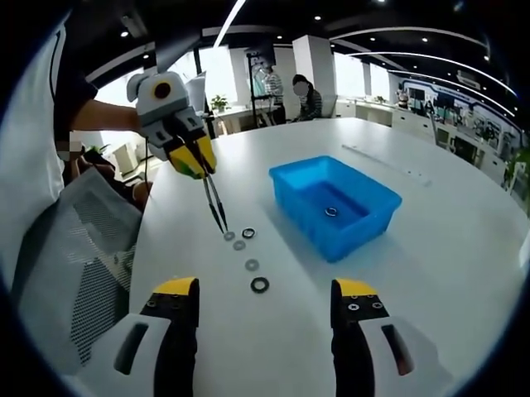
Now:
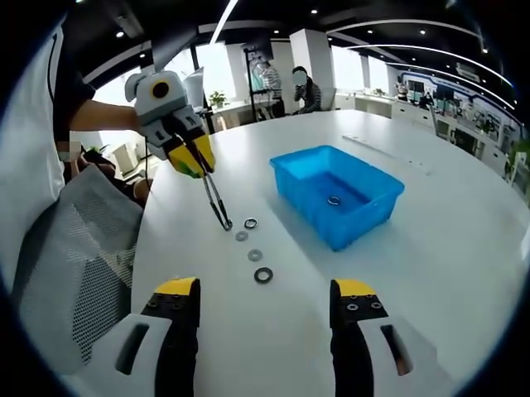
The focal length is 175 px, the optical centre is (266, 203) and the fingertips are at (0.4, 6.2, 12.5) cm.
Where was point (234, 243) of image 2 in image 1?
[232, 252]
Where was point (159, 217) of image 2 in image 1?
[158, 220]
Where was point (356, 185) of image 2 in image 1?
[354, 197]
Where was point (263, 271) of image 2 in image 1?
[260, 281]
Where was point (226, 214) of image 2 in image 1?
[225, 219]
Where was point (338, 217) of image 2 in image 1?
[335, 228]
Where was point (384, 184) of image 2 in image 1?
[382, 196]
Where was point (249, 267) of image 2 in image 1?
[246, 276]
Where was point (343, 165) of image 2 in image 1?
[341, 176]
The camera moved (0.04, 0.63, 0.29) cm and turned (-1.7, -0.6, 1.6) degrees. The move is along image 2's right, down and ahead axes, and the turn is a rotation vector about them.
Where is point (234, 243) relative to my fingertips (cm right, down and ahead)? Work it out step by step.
In image 1: (232, 252)
Lens distortion: small
With the camera's turn undone = (232, 252) rotated by (1.7, 0.6, -1.6) degrees = (235, 247)
Parallax in y = 247 - 243 = 4 px, too small to triangulate
Depth: about 20.9 cm
Right of the camera: about -3.9 cm
Down from the camera: about 5.0 cm
From the fingertips = (right, down, depth) - fingertips = (-3.9, 5.0, 20.9) - (0.4, 6.2, 12.5) = (-4.3, -1.2, 8.4) cm
Between the fingers? no
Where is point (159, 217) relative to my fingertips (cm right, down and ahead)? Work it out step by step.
In image 1: (158, 220)
Lens distortion: too large to triangulate
Depth: about 27.6 cm
Right of the camera: about -19.5 cm
Down from the camera: about 2.7 cm
From the fingertips = (right, down, depth) - fingertips = (-19.5, 2.7, 27.6) - (0.4, 6.2, 12.5) = (-19.9, -3.5, 15.1) cm
Between the fingers? no
